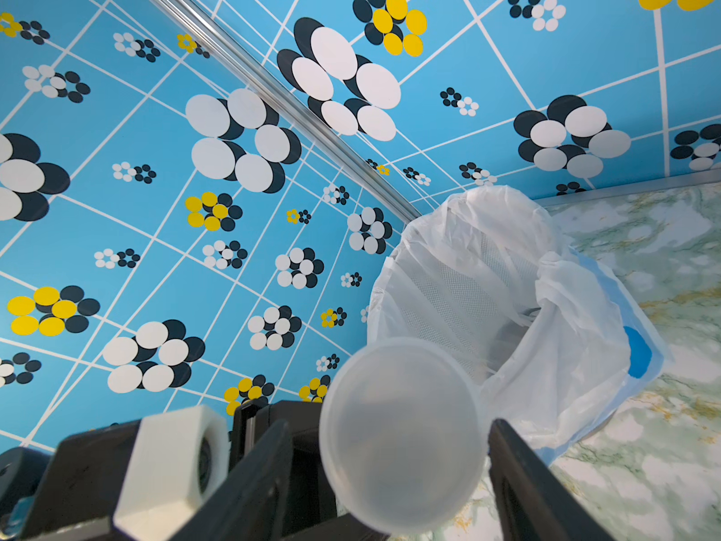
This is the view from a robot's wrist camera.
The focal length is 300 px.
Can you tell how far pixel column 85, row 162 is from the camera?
Pixel column 85, row 162 lies at roughly 54.0 cm from the camera.
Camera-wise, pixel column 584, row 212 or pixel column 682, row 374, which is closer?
Depth-wise, of pixel column 584, row 212 and pixel column 682, row 374, the nearer is pixel column 682, row 374.
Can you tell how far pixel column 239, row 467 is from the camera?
The depth of pixel column 239, row 467 is 7.4 cm.
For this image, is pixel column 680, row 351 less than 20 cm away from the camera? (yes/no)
No
